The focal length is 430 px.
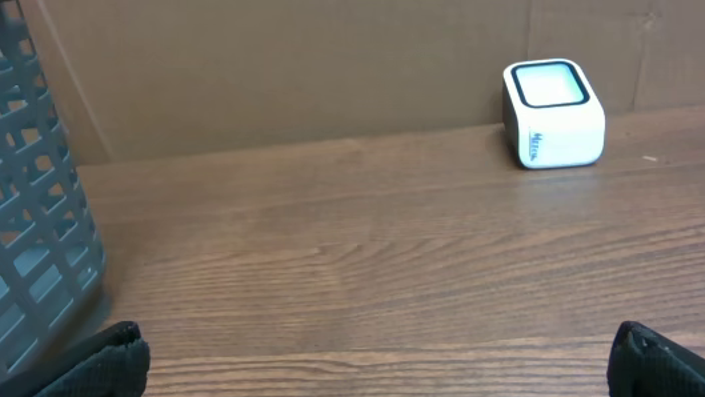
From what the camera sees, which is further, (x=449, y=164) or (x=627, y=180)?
(x=449, y=164)

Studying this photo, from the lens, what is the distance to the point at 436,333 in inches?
12.04

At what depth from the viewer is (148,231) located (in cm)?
48.1

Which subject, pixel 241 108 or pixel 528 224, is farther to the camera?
pixel 241 108

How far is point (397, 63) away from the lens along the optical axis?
0.579 m

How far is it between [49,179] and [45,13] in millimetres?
475

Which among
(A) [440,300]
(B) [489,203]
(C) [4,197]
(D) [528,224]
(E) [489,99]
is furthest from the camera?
(E) [489,99]

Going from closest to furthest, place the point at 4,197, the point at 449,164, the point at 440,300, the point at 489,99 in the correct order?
the point at 4,197
the point at 440,300
the point at 449,164
the point at 489,99

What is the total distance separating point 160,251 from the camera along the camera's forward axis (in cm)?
44.4

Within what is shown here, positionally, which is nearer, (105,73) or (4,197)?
(4,197)

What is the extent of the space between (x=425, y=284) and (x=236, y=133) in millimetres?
431

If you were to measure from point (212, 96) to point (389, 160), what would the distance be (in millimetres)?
291

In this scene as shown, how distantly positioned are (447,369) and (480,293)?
2.92 inches

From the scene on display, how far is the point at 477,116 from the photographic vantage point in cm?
60.4

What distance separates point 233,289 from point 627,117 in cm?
53.5

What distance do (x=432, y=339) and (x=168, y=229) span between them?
0.318 meters

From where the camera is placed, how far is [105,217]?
1.700ft

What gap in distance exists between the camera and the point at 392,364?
0.949 ft

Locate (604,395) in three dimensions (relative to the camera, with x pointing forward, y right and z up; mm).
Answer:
(82, 48, -38)

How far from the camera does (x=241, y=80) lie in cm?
62.3

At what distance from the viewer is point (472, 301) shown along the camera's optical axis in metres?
0.327

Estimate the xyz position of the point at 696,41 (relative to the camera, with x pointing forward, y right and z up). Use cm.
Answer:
(53.1, 43.3, 19.7)

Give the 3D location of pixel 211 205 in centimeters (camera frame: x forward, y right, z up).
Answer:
(51.0, -16.5, -0.9)
